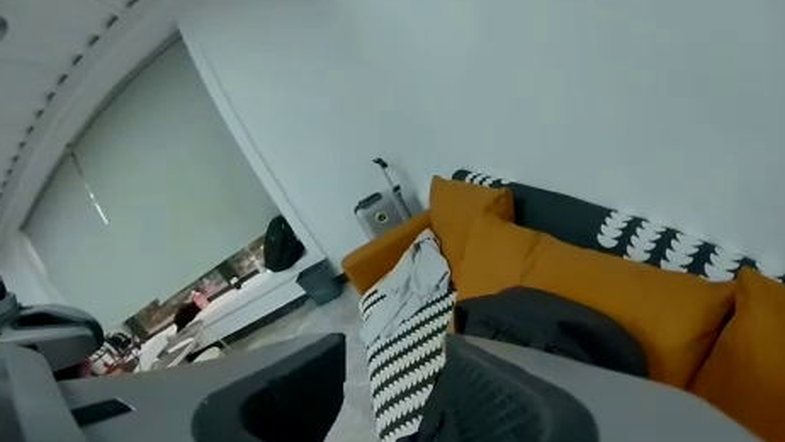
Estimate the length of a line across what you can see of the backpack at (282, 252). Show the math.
Real span ≈ 43.2 cm
Edges: (267, 229), (291, 266)
Span in pixels = √((291 − 267)² + (266 − 229)²) = 44 px
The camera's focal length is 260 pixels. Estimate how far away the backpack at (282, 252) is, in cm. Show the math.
Depth = focal length × real span ÷ span in pixels = 260 × 43.2 ÷ 44 = 255.3 cm
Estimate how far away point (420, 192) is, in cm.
220.8
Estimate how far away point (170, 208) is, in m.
2.279
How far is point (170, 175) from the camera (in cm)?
220.2
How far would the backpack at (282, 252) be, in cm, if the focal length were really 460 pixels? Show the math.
Depth = focal length × real span ÷ span in pixels = 460 × 43.2 ÷ 44 = 451.6 cm
